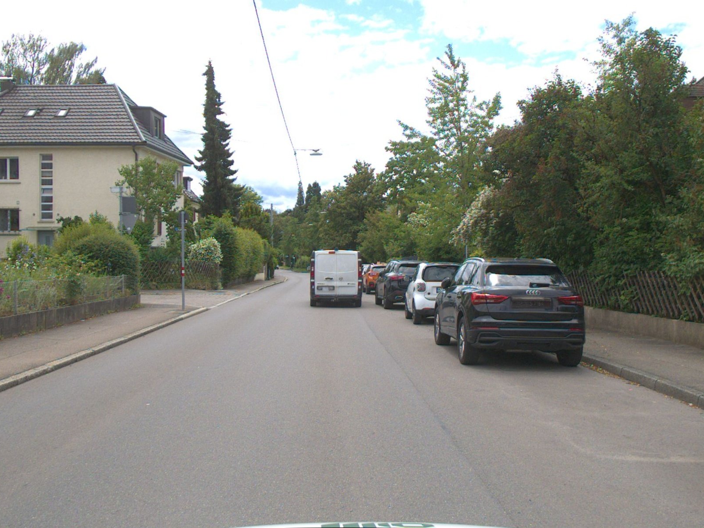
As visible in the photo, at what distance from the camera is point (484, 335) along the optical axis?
1027cm

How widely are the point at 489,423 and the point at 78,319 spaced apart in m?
12.8

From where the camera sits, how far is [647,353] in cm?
1102

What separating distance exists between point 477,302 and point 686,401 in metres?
3.22

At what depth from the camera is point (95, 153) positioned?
38.5 meters

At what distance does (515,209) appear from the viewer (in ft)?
60.3

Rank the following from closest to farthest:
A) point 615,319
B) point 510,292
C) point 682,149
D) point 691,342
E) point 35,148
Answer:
point 510,292 → point 691,342 → point 682,149 → point 615,319 → point 35,148

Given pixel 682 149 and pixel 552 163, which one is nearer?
pixel 682 149

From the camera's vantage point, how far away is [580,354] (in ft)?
35.3

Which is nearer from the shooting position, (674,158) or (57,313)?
(674,158)

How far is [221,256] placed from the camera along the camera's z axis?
38.6 meters

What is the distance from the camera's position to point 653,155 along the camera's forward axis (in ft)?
45.9

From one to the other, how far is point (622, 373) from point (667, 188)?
600cm

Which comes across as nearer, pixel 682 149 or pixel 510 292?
pixel 510 292

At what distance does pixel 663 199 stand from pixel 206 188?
45.8m

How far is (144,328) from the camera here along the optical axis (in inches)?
613

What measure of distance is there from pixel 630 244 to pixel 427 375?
6.65m

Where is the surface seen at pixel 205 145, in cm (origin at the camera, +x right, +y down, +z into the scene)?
(-1169, -901, 5653)

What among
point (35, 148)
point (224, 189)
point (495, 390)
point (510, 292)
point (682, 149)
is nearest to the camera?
point (495, 390)

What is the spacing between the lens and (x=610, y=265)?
15306 millimetres

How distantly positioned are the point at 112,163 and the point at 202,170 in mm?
17687

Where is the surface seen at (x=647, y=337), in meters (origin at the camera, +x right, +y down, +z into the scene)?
(5.31, 1.27, 12.88)

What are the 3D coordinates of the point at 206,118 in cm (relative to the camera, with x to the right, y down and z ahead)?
(-1157, -1104, 5627)
